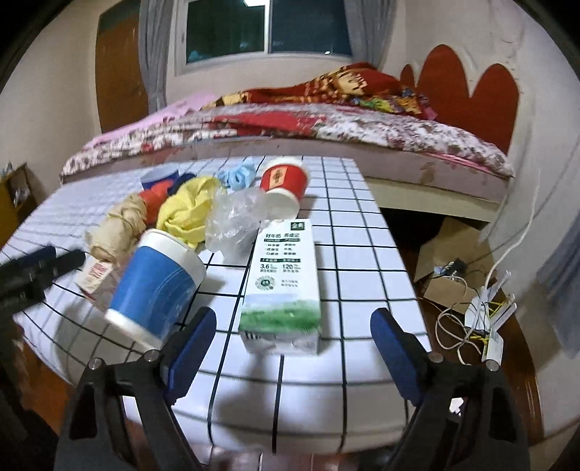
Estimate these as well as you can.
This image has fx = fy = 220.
The milk carton seen at column 283, row 286 — depth, in millimetres? Reply in plain English.
The depth is 156 mm.
Report the depth value at point column 417, row 174. Use millimetres. Reply in plain English.
It's 569 mm away.
what is distance of the light blue wad seen at column 239, row 176 to the camera
Use millimetres. Reply in plain English.
I'd estimate 358 mm.
I'm trying to figure out if the blue-and-white cup seen at column 159, row 286 or point column 327, row 198 is closer to the camera. Which? Reply in plain English.
The nearer one is the blue-and-white cup seen at column 159, row 286.
How far into the scene is the cardboard box seen at column 450, row 261, counting from the camera, in millimetres? Reply in plain English.
About 789 mm from the camera.
Say the depth of point column 467, row 199. Use millimetres. Reply in plain English.
The camera is 606 mm from point column 467, row 199.
Which one is less deep in the scene, point column 361, row 283 or point column 267, row 357? Reply in plain English.
Closer: point column 267, row 357
